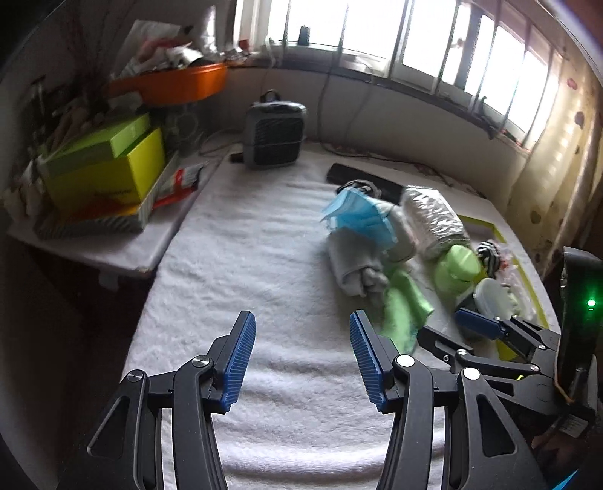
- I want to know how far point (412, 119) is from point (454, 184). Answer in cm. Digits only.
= 22.7
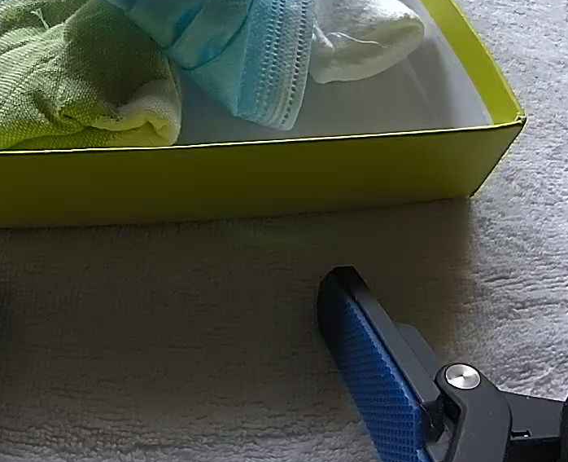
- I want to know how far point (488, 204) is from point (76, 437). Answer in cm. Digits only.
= 13.4
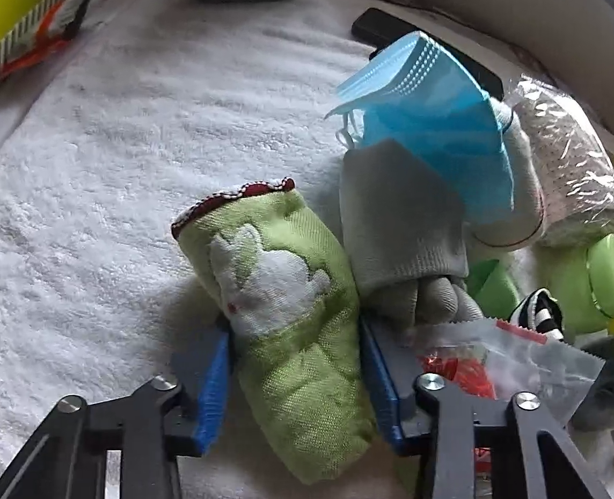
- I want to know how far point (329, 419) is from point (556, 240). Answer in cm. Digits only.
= 18.1
